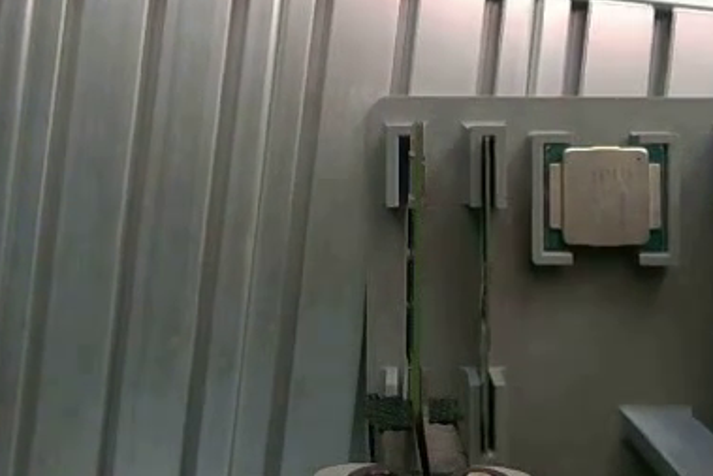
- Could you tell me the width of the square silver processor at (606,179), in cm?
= 3.8
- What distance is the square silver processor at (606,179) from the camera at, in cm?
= 32.5
